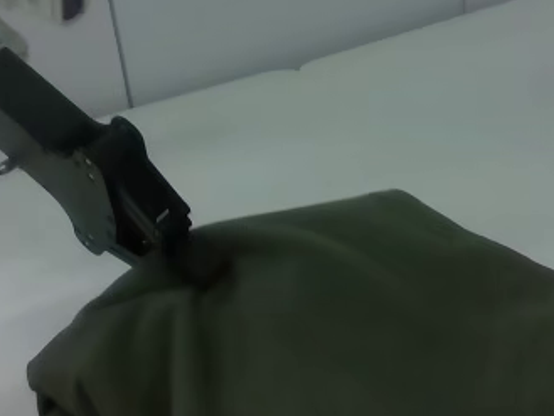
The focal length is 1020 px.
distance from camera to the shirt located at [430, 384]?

0.444 m.

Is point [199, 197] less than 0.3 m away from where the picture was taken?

Nope.

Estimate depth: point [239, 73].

0.995 m.

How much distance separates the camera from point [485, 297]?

0.500 m.

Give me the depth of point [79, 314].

0.518 m.

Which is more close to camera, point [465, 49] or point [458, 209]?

Point [458, 209].

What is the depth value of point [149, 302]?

0.498 m.

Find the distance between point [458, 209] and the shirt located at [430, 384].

0.194 m.

